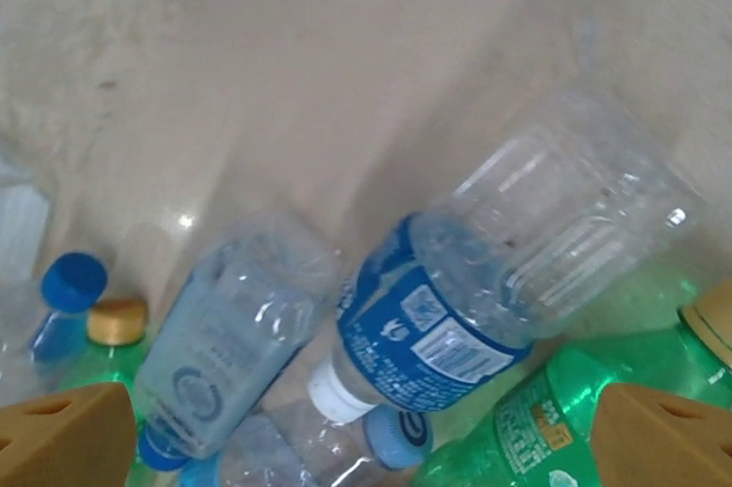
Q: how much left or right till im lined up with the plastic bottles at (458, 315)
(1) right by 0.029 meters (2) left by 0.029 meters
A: (1)
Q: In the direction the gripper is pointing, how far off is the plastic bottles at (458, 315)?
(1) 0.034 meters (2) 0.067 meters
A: (2)
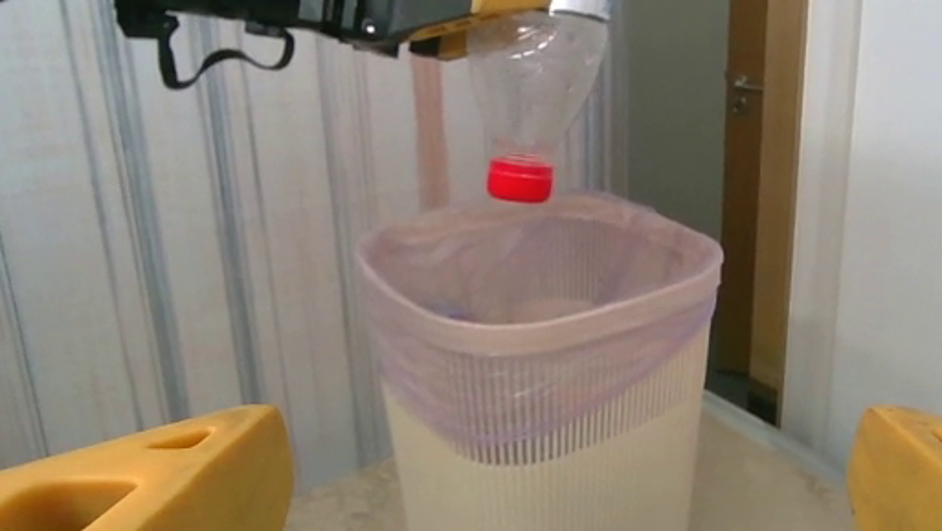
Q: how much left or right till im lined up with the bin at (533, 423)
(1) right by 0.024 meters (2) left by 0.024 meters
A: (2)
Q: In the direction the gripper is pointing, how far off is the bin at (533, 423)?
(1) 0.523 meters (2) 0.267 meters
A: (2)
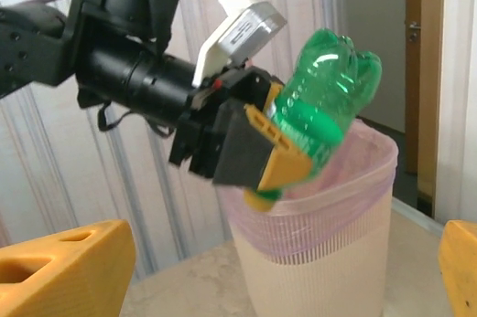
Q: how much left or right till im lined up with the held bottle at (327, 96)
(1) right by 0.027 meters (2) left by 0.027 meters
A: (1)
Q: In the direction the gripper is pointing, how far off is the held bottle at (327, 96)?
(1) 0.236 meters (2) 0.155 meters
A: (2)
